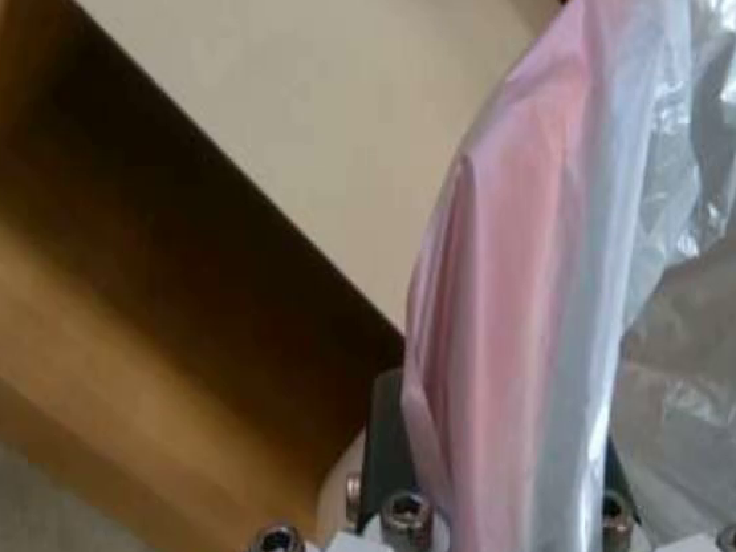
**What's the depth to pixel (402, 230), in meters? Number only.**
0.320

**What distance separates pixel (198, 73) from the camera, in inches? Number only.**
11.6

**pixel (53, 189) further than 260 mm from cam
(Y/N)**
Y

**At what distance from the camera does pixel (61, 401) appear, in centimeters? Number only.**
43.5

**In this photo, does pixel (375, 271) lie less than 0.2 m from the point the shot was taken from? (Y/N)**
N

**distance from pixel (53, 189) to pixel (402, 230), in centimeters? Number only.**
31.1

